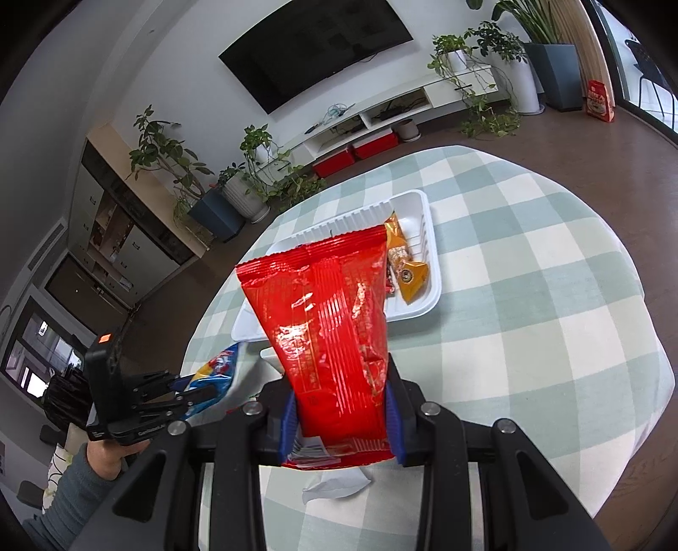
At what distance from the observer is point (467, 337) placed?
18.6 cm

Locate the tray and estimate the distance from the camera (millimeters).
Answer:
[424, 310], 190 millimeters

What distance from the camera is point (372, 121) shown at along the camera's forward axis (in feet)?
5.386

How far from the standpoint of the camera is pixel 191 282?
2511 millimetres

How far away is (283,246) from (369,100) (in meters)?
1.823

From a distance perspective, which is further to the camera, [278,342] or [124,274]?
[124,274]

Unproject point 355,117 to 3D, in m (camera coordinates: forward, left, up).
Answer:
(1.687, -0.124, 1.370)

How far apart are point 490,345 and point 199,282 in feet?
8.687

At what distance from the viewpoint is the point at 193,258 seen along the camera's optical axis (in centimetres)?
295.5

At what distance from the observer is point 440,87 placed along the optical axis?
120.3cm

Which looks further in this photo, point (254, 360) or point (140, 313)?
point (140, 313)

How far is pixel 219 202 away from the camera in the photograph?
2229 mm

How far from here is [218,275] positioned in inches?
83.12

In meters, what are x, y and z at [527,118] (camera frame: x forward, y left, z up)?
(1.116, -1.293, 1.207)

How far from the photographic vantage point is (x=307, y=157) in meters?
1.857

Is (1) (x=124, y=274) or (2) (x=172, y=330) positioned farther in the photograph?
(1) (x=124, y=274)

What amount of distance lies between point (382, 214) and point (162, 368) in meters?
2.213

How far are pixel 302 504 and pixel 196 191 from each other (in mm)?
2876

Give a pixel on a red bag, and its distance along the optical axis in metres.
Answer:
[331, 322], 0.092 metres
